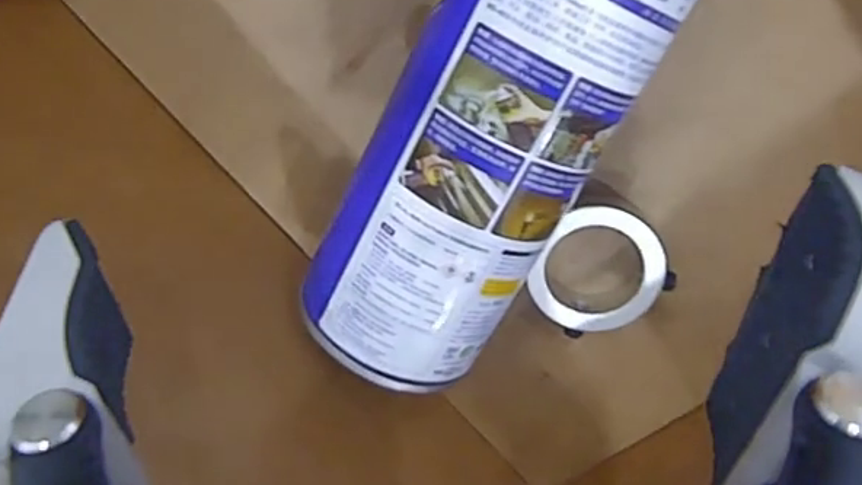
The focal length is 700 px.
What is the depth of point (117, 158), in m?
0.220
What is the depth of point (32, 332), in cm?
9.3
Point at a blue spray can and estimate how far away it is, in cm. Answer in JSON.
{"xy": [526, 83], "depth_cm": 17.8}
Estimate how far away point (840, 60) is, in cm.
23.1
